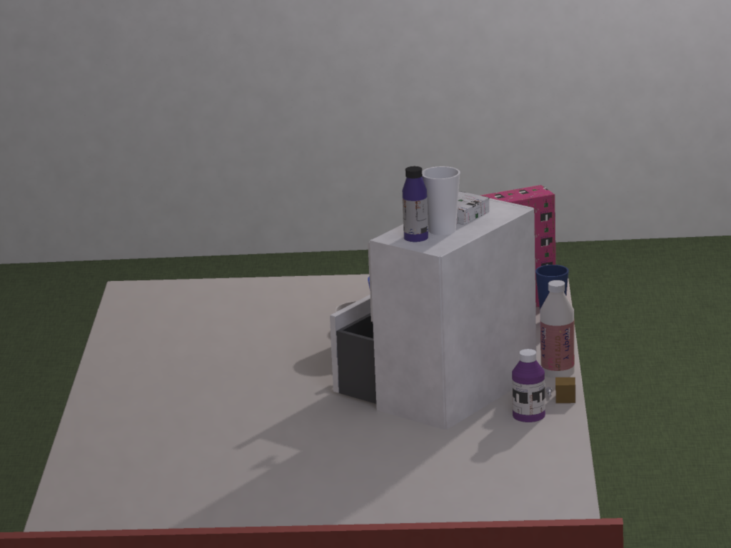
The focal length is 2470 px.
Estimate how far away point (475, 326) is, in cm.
444.1
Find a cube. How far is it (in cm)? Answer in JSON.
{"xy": [565, 389], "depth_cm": 450.7}
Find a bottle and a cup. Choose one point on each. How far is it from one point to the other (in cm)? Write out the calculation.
Bottle: pixel (415, 205), depth ≈ 435.9 cm
Cup: pixel (442, 198), depth ≈ 437.8 cm
Offset in the image plane ≈ 5.0 cm
Depth offset = 437.8 − 435.9 = 1.9 cm
Straight-line distance = √(offset in the image plane² + depth offset²) = √(5.0² + 1.9²) = 5.3 cm
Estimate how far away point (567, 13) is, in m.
7.288
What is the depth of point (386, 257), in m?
4.388
